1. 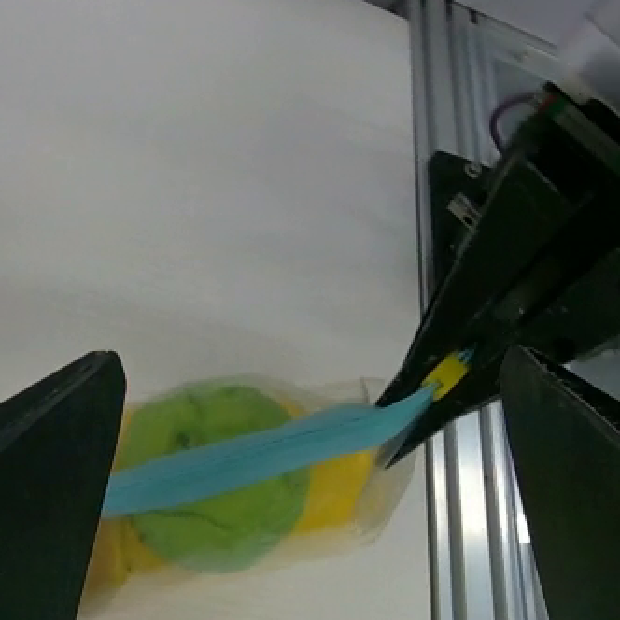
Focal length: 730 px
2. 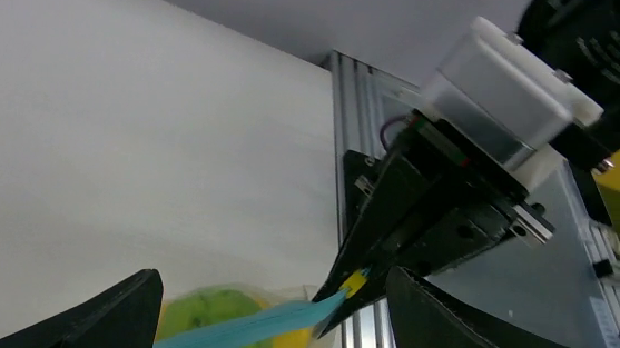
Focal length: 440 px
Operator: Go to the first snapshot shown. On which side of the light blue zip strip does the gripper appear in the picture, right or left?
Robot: right
